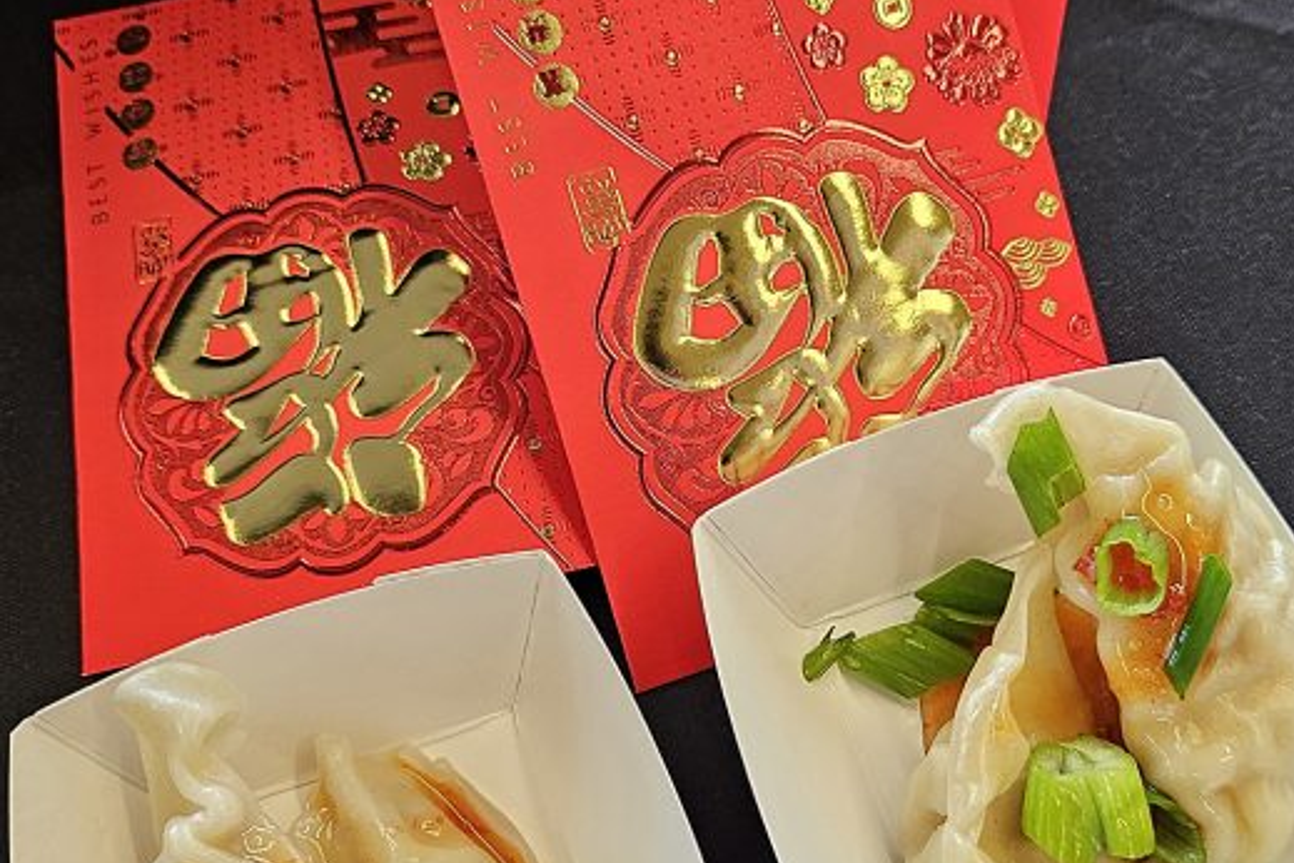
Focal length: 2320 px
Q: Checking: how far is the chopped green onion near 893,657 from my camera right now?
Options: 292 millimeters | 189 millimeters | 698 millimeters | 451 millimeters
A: 292 millimeters
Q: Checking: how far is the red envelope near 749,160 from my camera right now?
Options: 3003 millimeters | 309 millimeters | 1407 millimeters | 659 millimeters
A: 309 millimeters
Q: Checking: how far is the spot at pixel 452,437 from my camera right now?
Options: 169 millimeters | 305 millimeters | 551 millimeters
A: 305 millimeters
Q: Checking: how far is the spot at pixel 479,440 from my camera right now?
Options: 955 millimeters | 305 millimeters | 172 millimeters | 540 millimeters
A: 305 millimeters
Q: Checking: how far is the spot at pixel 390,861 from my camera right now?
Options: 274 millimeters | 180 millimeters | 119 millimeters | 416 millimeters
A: 274 millimeters
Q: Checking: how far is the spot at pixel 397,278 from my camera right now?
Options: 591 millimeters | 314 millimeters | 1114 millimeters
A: 314 millimeters
